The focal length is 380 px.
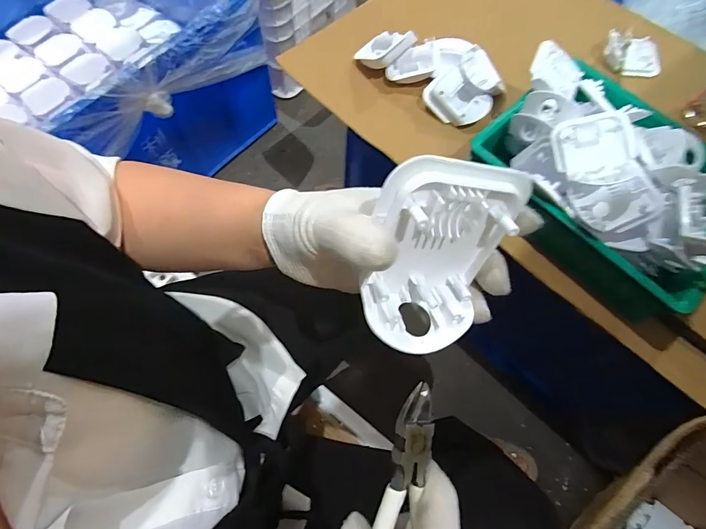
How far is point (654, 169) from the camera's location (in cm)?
46.7

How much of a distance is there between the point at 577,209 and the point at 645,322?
0.600ft

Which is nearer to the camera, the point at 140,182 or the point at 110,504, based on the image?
the point at 110,504

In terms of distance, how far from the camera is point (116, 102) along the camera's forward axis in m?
0.686

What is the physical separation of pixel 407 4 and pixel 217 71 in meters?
0.420

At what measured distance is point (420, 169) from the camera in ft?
0.583

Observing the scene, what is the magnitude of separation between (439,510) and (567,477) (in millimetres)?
757

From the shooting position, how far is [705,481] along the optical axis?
45.2 cm

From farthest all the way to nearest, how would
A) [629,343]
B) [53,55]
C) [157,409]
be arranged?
[53,55], [629,343], [157,409]

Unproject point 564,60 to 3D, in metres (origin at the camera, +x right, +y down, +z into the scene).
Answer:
(0.311, -0.300, 0.560)

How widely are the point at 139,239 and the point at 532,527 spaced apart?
417 millimetres

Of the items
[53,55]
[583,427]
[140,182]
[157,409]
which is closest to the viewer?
[157,409]

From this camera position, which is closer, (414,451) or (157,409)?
(414,451)

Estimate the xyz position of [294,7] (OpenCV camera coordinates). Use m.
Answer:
(-0.147, -0.643, 0.953)

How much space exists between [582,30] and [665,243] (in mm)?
522

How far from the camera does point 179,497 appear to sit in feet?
0.718

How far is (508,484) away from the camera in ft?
1.289

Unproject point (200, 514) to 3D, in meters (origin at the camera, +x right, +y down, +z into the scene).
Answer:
(-0.088, 0.144, 0.219)

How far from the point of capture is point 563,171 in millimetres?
490

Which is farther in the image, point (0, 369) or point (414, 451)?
point (414, 451)

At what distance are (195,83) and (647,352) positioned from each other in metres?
0.911

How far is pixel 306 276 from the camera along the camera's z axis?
261mm

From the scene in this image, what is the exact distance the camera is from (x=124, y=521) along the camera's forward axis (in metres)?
0.202
